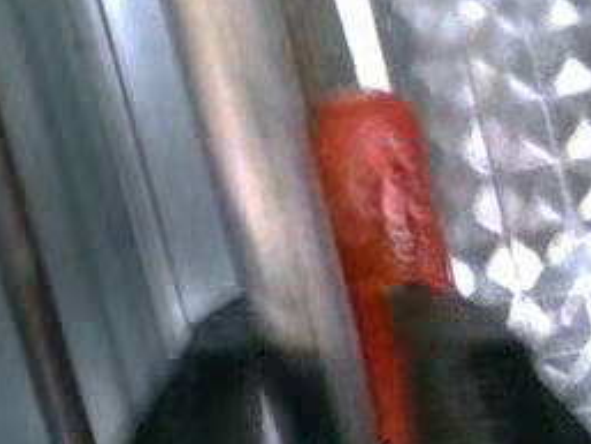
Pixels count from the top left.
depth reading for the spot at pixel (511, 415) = 74mm
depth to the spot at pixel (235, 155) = 88mm
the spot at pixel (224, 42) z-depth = 88mm
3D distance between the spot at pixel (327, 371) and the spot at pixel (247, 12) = 36mm
